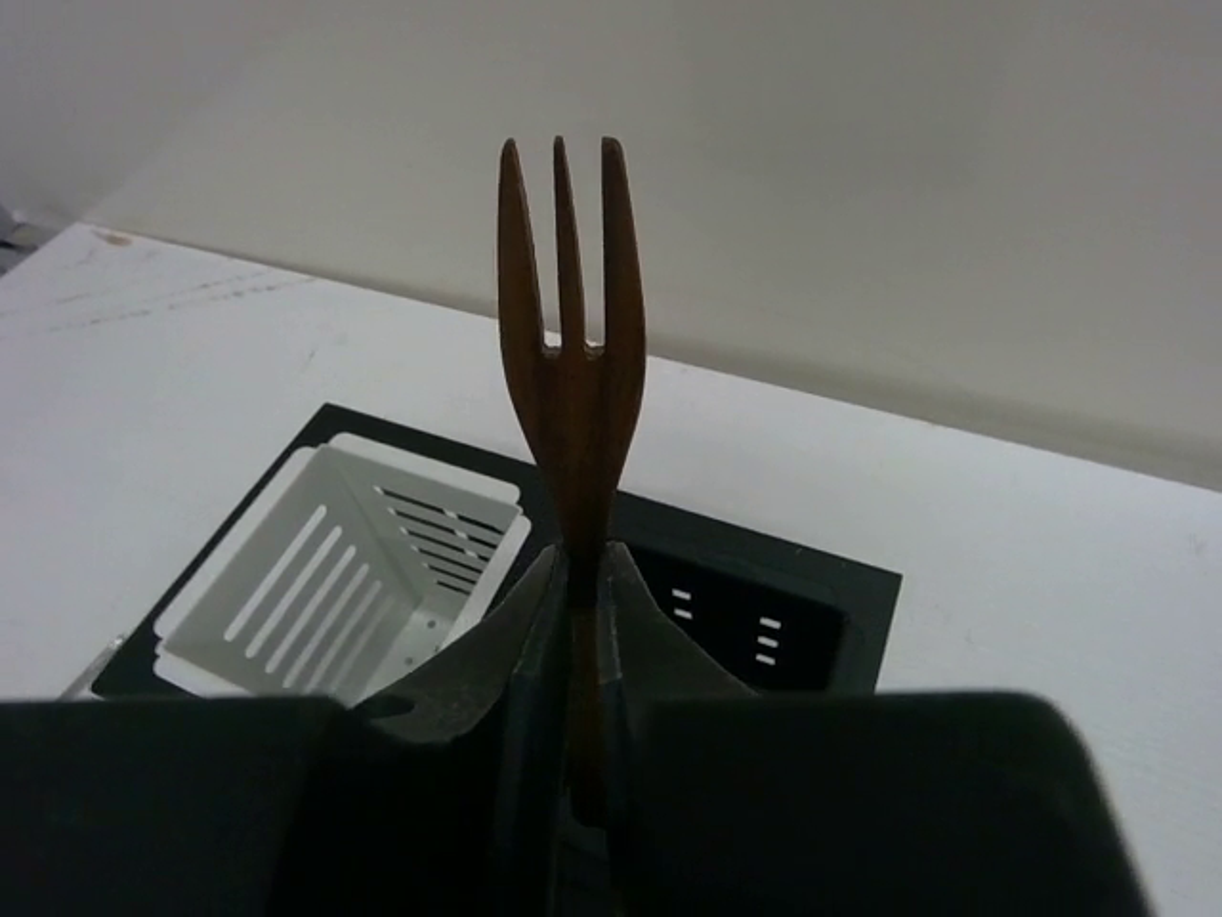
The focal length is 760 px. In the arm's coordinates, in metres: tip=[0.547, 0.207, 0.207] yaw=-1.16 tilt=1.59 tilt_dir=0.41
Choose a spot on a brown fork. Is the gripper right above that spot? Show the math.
Brown fork: pixel (575, 392)
Going straight down, the gripper lands at: (588, 561)
Offset right in the image ≈ 0.003 m
Offset up in the image ≈ 0.010 m
Image right, in the arm's axes = (cos(yaw), sin(yaw)) = (cos(-1.16), sin(-1.16)) = (0.399, -0.917)
Image up, in the arm's axes = (-sin(yaw), cos(yaw)) = (0.917, 0.399)
Move = offset right * image right + offset up * image up = 0.003 * (0.399, -0.917) + 0.010 * (0.917, 0.399) = (0.010, 0.001) m
New position = tip + move = (0.547, 0.207) + (0.010, 0.001) = (0.557, 0.208) m
Length of the move = sqrt(0.010^2 + 0.001^2) = 0.010 m
Lined up (within 0.02 m)? 0.010 < 0.02, so yes
